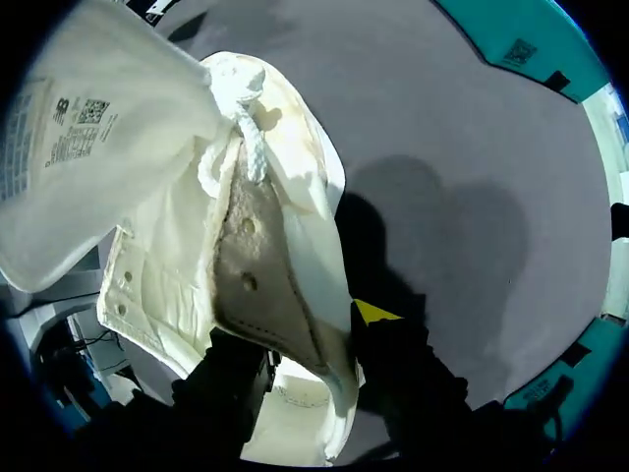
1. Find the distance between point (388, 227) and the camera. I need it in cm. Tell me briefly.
Along the camera's viewing axis, point (388, 227) is 13.9 cm out.
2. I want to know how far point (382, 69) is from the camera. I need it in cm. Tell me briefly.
From the lens, point (382, 69) is about 14.0 cm away.
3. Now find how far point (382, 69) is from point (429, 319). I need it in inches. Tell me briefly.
The 3D distance between point (429, 319) and point (382, 69) comes to 8.4 in.
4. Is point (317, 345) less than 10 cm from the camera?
Yes
